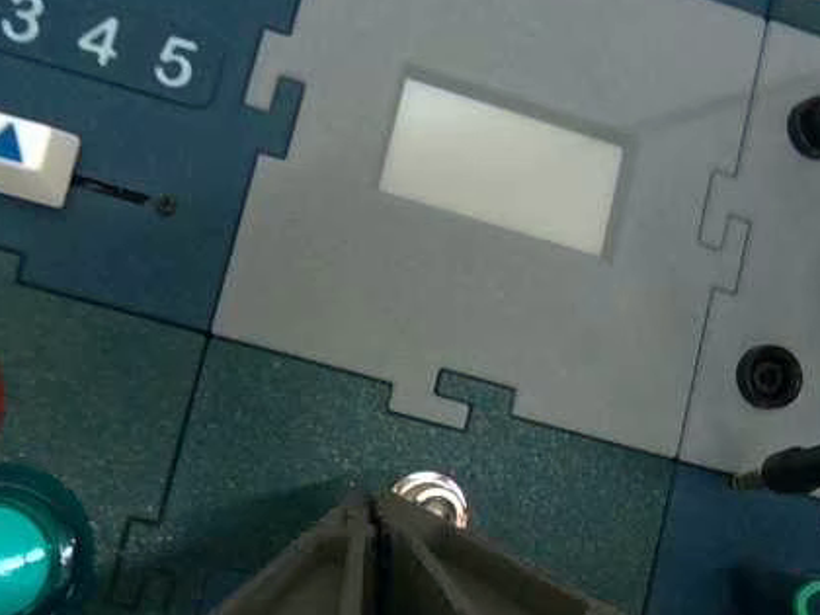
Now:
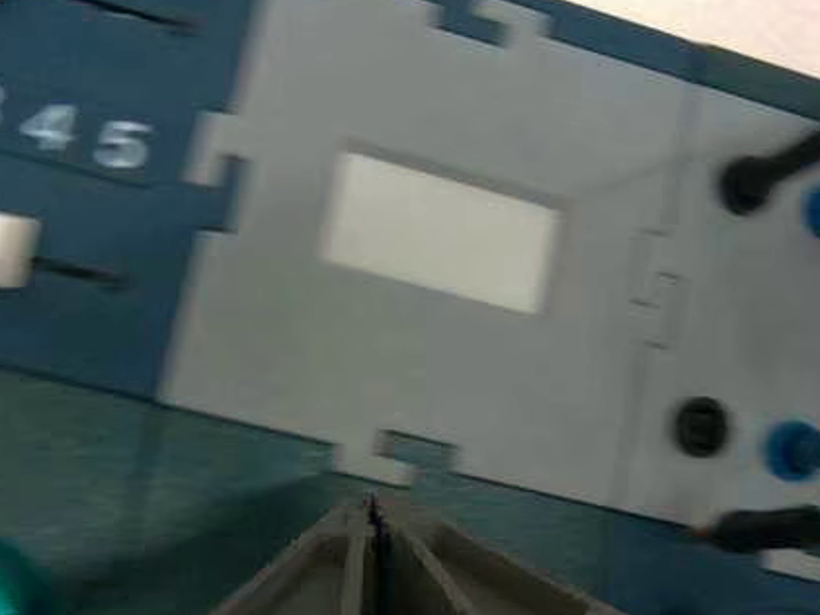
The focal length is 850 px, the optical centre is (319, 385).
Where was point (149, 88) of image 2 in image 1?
[202, 4]
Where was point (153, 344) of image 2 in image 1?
[202, 272]
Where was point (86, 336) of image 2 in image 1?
[133, 261]
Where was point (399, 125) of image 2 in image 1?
[462, 53]
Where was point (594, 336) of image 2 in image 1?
[660, 279]
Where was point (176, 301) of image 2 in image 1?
[227, 228]
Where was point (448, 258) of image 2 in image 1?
[510, 193]
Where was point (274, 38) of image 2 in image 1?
out of view
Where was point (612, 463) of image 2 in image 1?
[675, 412]
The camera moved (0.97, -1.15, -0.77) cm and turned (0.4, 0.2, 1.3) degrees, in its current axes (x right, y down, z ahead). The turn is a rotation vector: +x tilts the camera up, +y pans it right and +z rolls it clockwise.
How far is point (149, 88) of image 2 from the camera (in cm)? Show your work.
Match in image 1: (202, 4)
Lens distortion: small
Corrected for the turn = (202, 4) rotated by (-0.4, -0.2, -1.3) degrees = (191, 14)
Parallax in y = 14 − 88 = -74 px
Pixels from centre = 14 − 385 = -371 px
Depth = (focal length × move down − pixels from centre × move ahead) / parallax = (850 × (-1.15) − (-371) × (-0.77)) / (-74) = (-977.5 − 285.67) / (-74) = -1263.17 / (-74) = 17.1 cm
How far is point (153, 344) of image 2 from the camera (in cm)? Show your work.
Match in image 1: (202, 272)
Lens distortion: small
Corrected for the turn = (202, 272) rotated by (-0.4, -0.2, -1.3) degrees = (197, 281)
Parallax in y = 281 − 344 = -63 px
Pixels from centre = 281 − 385 = -104 px
Depth = (focal length × move down − pixels from centre × move ahead) / parallax = (850 × (-1.15) − (-104) × (-0.77)) / (-63) = (-977.5 − 80.08) / (-63) = -1057.58 / (-63) = 16.8 cm
